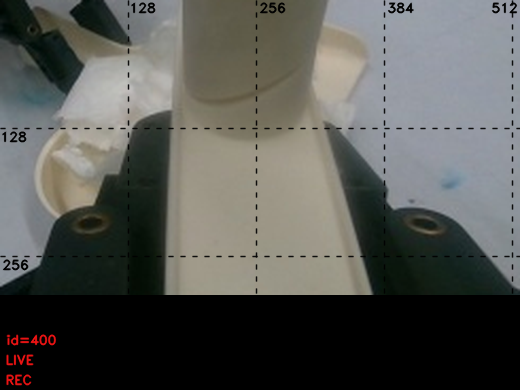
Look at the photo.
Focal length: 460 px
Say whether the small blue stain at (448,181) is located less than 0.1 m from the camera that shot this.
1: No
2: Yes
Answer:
1
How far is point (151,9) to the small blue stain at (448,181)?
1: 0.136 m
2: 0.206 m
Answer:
2
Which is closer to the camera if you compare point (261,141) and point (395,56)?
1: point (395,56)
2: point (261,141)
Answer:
2
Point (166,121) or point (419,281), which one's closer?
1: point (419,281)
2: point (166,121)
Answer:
1
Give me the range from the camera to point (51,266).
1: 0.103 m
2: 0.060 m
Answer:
2
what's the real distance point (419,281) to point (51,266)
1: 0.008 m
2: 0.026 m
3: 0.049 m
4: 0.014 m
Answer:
3
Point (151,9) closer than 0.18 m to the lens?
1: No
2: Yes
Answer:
1
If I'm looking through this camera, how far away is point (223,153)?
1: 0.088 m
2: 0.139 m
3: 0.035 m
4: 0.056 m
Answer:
1
